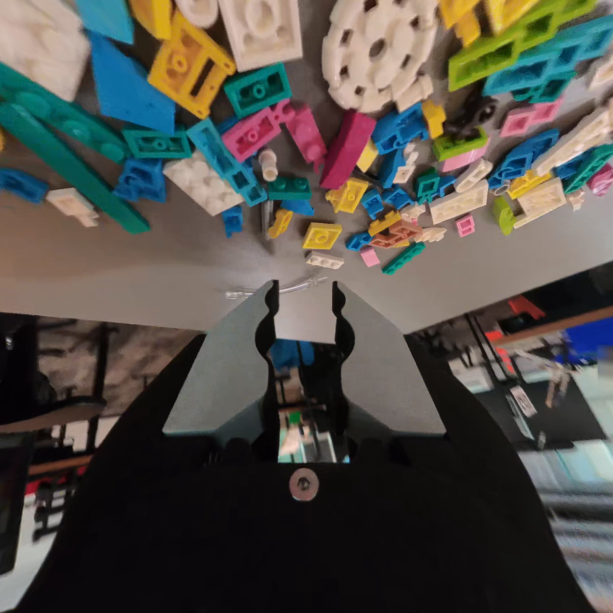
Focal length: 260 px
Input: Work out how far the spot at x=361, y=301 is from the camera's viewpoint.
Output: roughly 11.3 cm
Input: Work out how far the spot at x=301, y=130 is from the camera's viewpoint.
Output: roughly 7.8 cm
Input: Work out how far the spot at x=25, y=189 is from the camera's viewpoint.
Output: roughly 8.2 cm
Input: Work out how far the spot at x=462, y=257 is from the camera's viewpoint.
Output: roughly 19.0 cm
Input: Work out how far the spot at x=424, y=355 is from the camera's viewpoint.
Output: roughly 8.6 cm
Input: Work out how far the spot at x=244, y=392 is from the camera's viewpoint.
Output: roughly 7.3 cm
